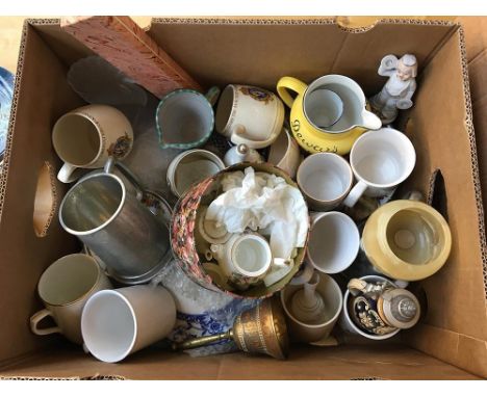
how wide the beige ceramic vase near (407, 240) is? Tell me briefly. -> Approximately 10.5 cm.
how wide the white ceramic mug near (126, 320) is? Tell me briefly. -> Approximately 7.5 cm.
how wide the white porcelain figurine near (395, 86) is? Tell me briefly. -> Approximately 4.9 cm.
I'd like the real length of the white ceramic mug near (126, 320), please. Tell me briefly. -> It's about 11.4 cm long.
